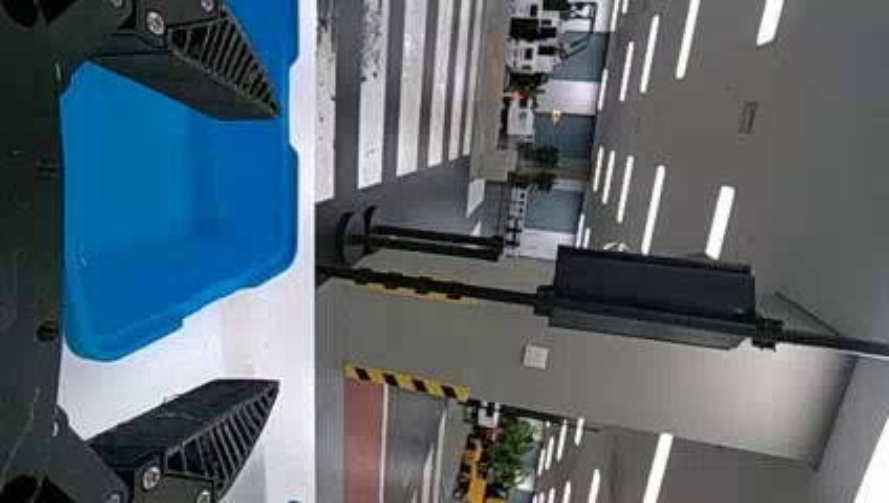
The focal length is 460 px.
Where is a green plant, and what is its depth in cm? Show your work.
Pixel: (508, 453)
Endpoints: (489, 451), (525, 456)
Size in pixels = sqrt((525 - 489)**2 + (456 - 451)**2) = 36 px
Real size ~ 79.5 cm
Distance from the camera = focal length * real size / size in pixels = 460 * 79.5 / 36 = 1015.8 cm
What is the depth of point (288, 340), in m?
0.628
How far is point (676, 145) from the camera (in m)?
5.604
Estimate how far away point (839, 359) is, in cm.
219.9
